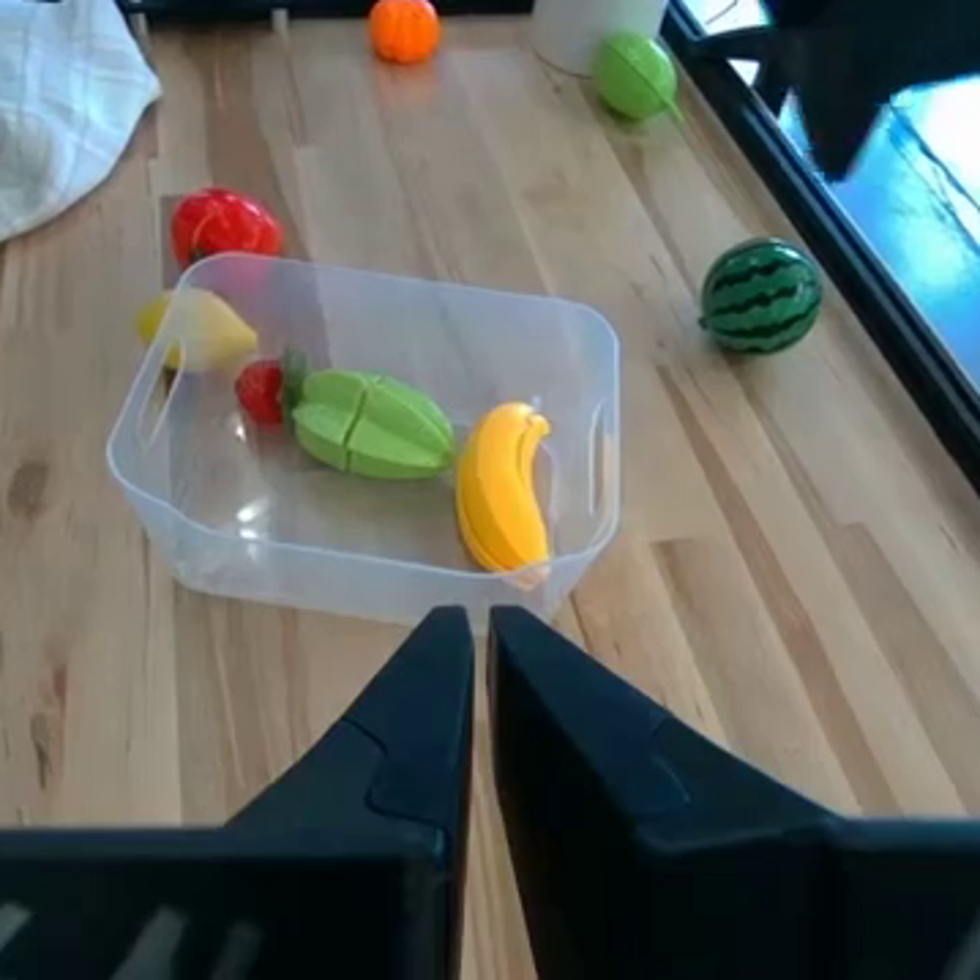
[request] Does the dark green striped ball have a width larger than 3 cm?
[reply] yes
